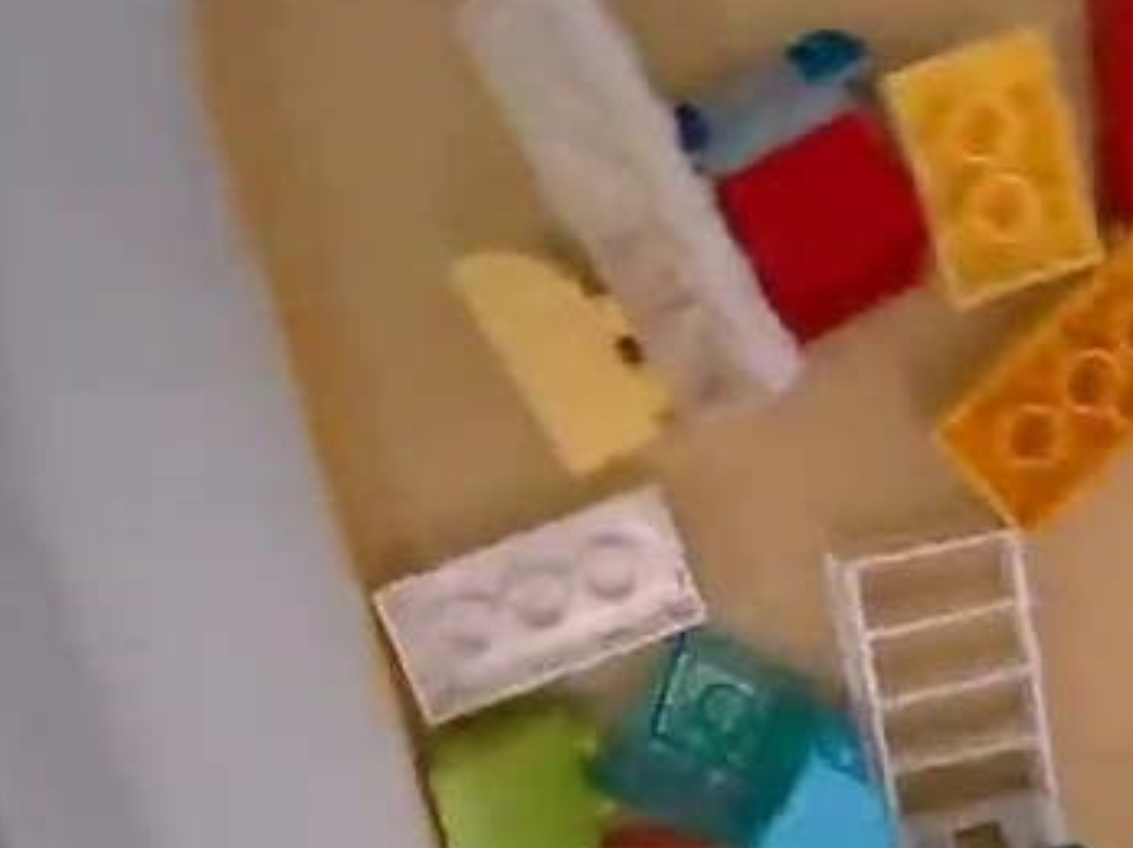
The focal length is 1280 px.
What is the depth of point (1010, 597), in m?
0.29
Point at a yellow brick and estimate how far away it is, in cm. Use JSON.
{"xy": [990, 168], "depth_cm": 25.4}
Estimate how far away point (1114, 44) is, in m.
0.26
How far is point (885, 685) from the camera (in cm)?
29.0
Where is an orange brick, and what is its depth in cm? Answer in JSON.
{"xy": [1098, 371], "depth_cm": 26.7}
